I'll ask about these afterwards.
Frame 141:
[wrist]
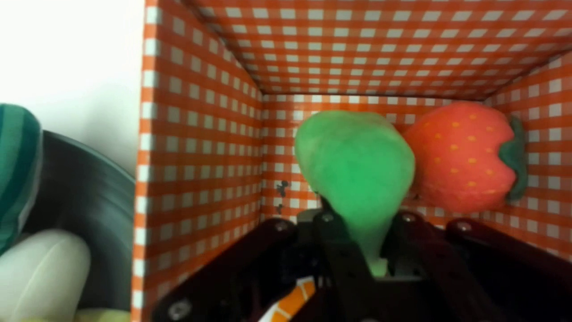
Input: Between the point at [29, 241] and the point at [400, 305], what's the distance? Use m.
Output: 0.197m
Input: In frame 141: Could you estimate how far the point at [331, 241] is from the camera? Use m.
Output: 0.105m
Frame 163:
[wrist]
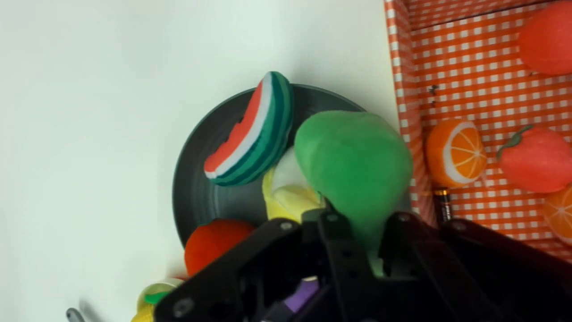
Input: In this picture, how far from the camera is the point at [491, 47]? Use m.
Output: 0.290m
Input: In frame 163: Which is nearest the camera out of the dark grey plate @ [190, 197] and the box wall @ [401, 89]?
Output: the box wall
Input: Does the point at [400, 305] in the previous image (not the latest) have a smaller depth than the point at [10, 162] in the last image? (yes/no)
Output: yes
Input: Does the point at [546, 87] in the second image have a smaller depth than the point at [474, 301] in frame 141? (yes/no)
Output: no
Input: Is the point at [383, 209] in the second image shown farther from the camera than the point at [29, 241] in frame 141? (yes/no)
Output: no
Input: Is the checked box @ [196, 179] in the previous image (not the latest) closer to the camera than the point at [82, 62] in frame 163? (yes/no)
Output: yes
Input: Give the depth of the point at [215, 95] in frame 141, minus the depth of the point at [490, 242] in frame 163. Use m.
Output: 0.033m
